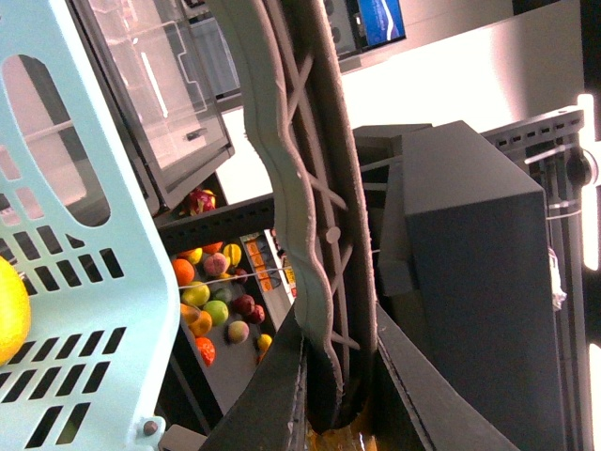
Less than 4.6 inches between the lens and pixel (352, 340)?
yep
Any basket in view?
yep
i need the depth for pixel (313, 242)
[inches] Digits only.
2.7
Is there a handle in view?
yep
